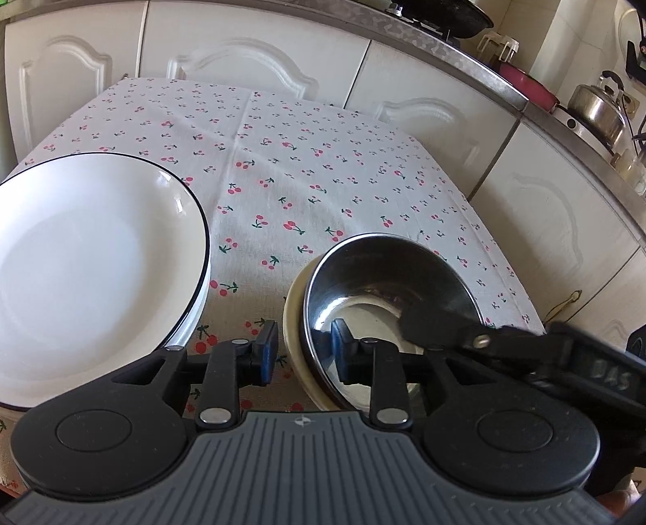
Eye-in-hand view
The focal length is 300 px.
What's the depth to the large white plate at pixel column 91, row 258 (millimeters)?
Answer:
137 millimeters
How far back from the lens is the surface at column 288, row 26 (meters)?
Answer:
0.369 meters
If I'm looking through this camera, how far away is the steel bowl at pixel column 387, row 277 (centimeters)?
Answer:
17.0 centimeters
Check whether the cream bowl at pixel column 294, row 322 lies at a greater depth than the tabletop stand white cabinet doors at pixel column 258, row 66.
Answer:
no
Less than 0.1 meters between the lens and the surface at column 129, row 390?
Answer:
yes
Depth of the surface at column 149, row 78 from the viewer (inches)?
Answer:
14.5 inches
